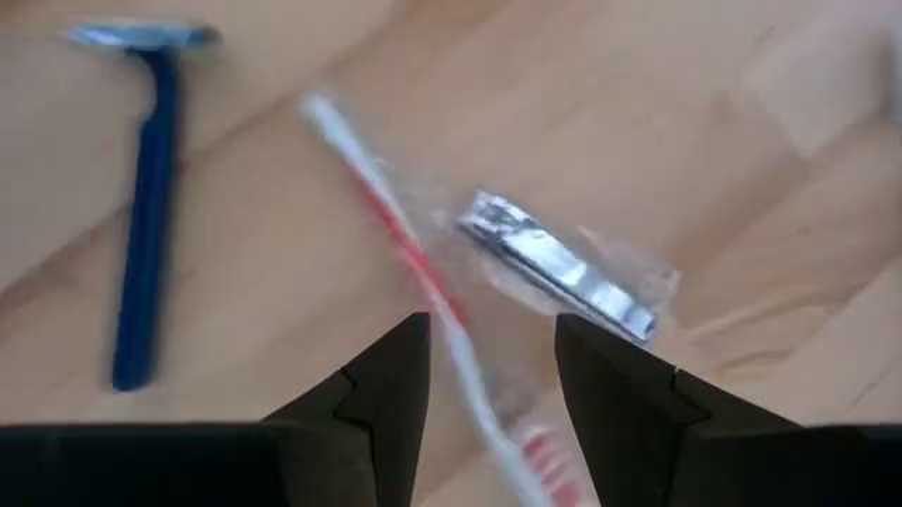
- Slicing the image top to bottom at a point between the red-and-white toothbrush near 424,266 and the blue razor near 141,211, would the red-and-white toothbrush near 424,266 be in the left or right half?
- right
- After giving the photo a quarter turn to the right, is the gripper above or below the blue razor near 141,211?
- below
